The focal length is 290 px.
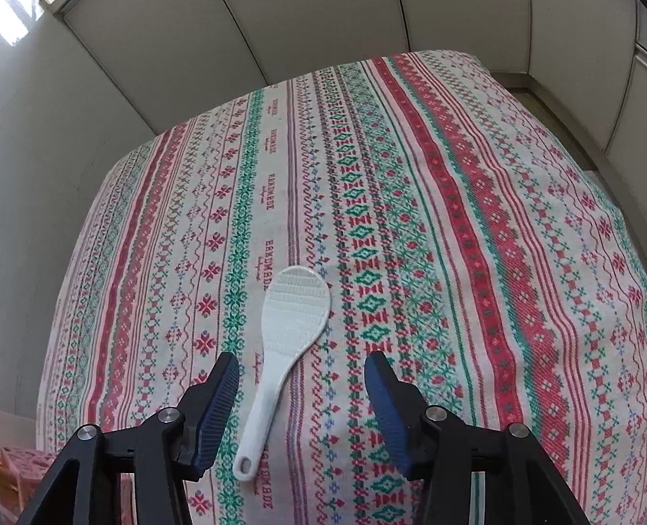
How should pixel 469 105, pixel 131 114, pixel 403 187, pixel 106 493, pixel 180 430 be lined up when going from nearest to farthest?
pixel 106 493 → pixel 180 430 → pixel 403 187 → pixel 469 105 → pixel 131 114

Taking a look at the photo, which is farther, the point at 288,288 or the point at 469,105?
the point at 469,105

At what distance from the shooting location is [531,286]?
14.9 cm

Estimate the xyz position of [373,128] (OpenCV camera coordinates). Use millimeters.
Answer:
(47, -123, 247)

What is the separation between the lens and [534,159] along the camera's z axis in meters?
0.190

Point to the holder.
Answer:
(23, 467)

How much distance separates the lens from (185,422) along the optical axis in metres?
0.067

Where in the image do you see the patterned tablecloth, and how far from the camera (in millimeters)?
[467, 282], 162 millimeters

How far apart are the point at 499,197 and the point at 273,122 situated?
0.783 ft

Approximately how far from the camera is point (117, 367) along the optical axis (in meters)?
0.200

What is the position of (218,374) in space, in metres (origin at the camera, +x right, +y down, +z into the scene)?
(-0.037, 0.040, 0.094)

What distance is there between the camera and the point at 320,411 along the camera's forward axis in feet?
0.484

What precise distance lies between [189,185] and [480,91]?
1.085 ft

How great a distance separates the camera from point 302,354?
6.66 inches

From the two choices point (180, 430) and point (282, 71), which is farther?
point (282, 71)

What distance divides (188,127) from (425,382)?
1.371 ft

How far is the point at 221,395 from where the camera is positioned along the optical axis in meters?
0.086

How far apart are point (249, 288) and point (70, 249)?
55.5 cm

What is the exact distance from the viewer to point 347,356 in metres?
0.162
